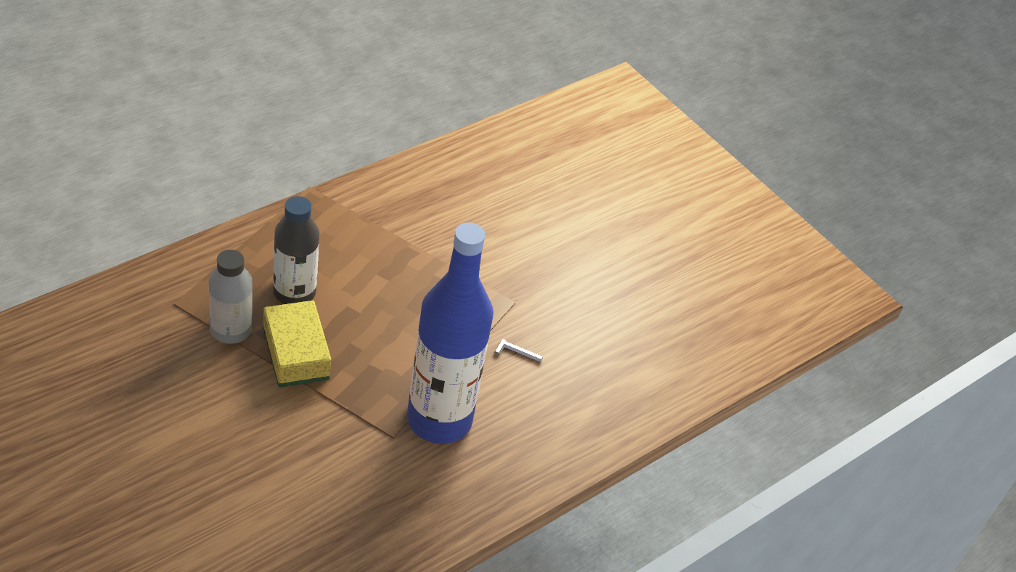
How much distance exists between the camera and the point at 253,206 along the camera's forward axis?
2.80 m

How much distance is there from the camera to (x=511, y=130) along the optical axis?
202.3cm

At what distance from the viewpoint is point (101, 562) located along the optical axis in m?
1.49

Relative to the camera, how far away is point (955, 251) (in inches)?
117.61

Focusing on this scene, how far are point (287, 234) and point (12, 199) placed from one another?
4.135 feet

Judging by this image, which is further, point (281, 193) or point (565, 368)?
point (281, 193)

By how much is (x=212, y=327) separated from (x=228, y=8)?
167.0cm

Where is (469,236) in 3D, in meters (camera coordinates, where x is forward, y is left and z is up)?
(1.445, 0.038, 0.049)

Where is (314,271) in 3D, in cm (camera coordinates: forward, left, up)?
(172.7, 22.9, 1.7)

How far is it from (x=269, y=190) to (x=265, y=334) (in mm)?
1177

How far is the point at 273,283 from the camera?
174.6 cm

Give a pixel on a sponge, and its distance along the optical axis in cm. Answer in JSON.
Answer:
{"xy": [296, 343], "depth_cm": 166.3}

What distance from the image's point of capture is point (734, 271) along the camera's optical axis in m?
1.89

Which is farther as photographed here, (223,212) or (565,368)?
(223,212)

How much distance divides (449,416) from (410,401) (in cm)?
5.3

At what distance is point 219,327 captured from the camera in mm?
1679

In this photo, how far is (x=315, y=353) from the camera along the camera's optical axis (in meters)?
1.66

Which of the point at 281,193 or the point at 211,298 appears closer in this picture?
the point at 211,298
